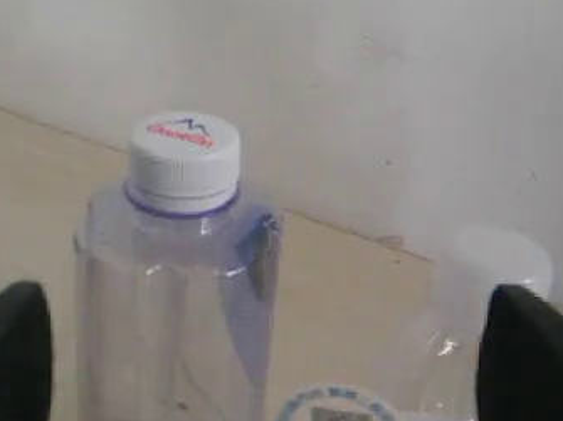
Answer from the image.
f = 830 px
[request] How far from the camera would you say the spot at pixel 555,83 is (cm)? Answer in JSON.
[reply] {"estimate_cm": 49.6}
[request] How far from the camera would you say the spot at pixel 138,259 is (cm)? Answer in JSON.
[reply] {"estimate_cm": 23.1}
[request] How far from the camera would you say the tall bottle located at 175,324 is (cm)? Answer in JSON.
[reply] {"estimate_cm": 24.5}
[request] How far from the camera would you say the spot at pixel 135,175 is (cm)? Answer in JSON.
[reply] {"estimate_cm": 23.1}
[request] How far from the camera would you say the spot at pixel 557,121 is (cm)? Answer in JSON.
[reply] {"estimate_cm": 50.7}
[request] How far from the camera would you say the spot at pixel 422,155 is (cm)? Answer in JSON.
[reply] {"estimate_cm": 56.2}
